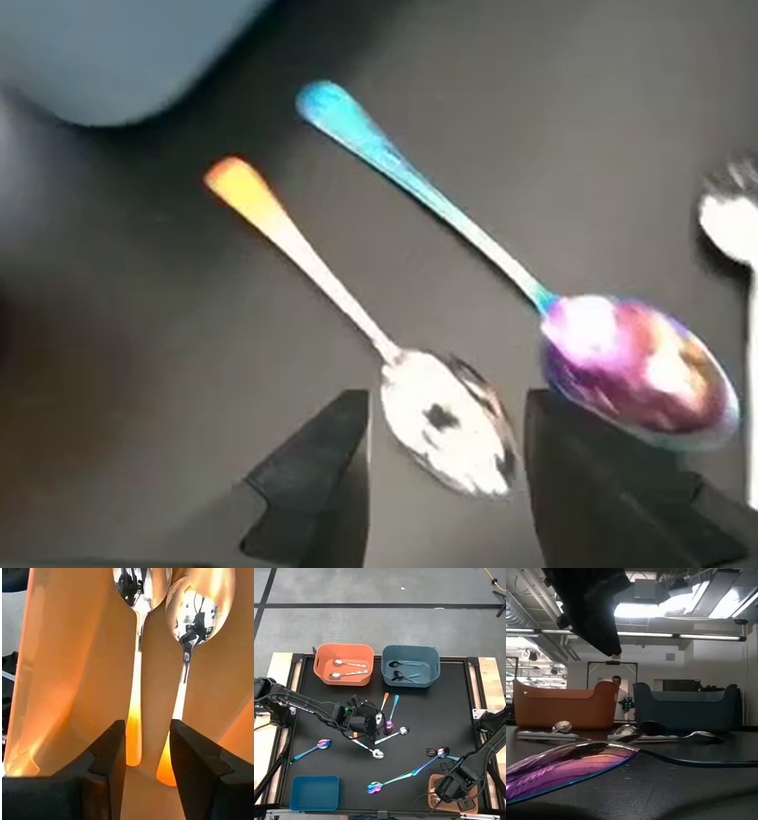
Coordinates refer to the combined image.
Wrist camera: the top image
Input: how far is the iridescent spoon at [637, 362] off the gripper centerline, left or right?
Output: 6.8 cm right, roughly.
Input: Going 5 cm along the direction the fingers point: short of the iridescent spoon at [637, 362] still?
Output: yes
